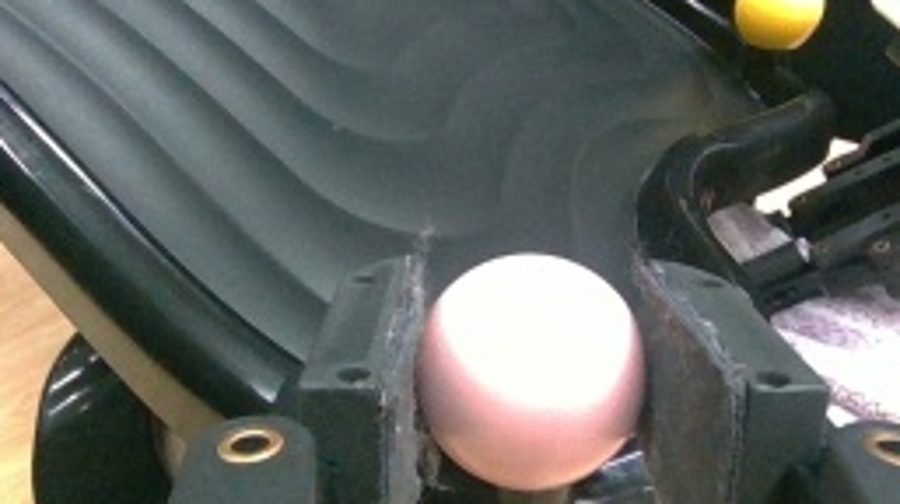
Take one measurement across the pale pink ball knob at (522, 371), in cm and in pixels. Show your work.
True size ~ 2.7 cm
Opposite edges: (421, 371), (642, 371)
Apparent size = 642 - 421 = 221 px
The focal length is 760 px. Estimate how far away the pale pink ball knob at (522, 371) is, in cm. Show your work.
Depth = focal length * true size / apparent size = 760 * 2.7 / 221 = 9.3 cm
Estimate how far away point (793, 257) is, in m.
0.28
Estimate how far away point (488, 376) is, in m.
0.09
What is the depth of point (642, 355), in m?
0.10
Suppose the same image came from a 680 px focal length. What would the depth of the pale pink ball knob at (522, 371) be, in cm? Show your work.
Depth = focal length * true size / apparent size = 680 * 2.7 / 221 = 8.3 cm
